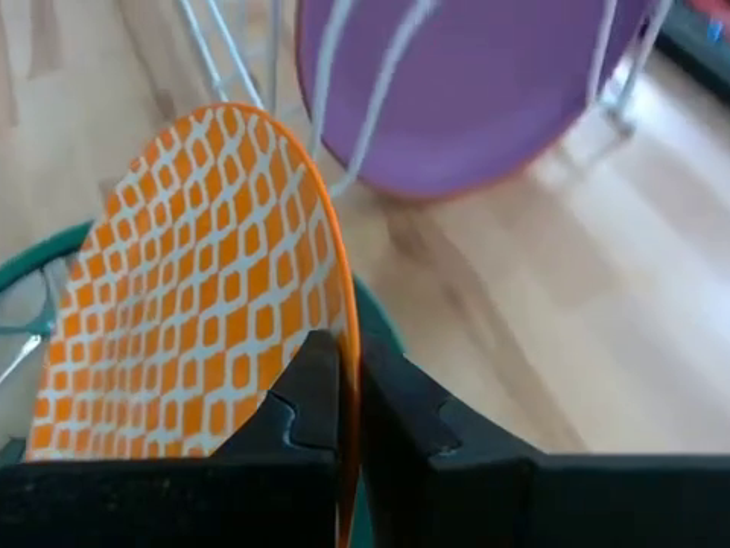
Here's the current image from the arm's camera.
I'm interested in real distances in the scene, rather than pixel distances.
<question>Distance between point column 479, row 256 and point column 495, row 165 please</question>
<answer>58 mm.</answer>
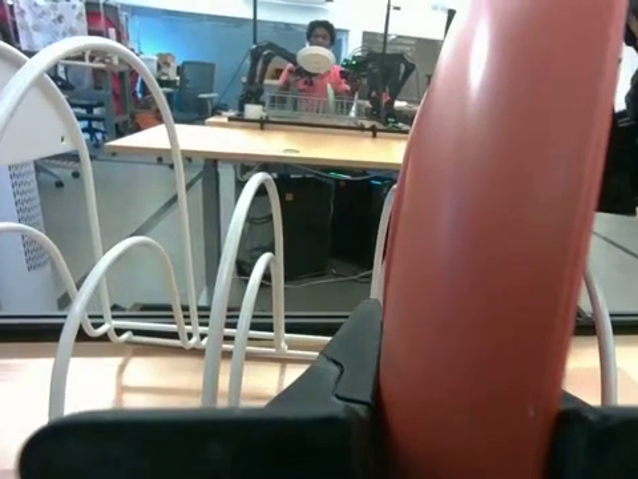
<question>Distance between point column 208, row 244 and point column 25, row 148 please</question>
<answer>1888 mm.</answer>
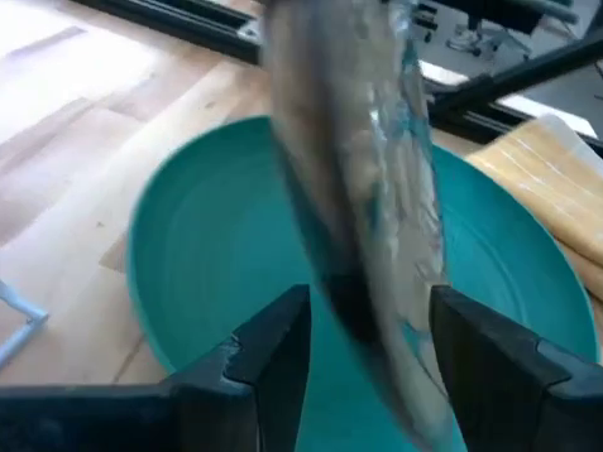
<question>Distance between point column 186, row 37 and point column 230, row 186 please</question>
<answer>253 mm.</answer>
